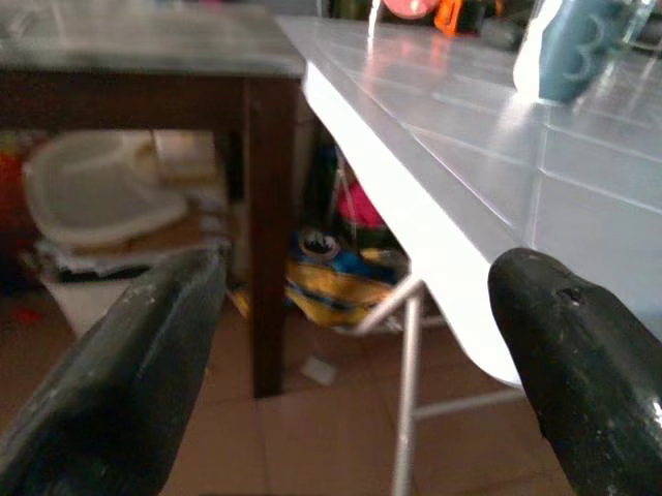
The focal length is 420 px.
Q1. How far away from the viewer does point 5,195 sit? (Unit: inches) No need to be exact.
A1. approximately 36 in

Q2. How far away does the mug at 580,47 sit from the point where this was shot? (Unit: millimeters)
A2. approximately 385 mm

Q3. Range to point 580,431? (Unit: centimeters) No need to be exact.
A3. approximately 7 cm

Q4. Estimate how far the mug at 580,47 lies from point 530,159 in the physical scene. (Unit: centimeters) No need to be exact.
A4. approximately 18 cm

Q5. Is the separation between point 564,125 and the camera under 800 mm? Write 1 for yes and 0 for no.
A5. 1

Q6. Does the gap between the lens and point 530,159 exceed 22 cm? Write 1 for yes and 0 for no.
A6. 1

